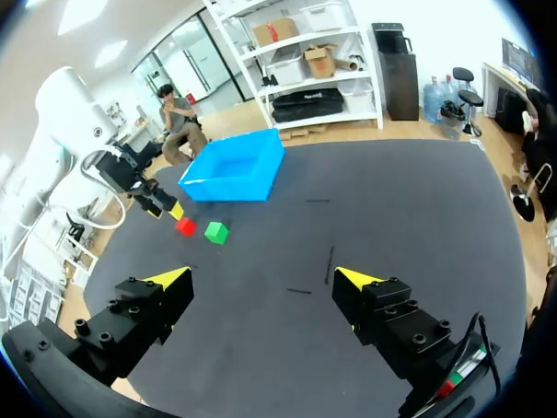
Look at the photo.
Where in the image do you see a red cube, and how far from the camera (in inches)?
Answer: (186, 226), 16 in
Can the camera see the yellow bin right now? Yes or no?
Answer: no
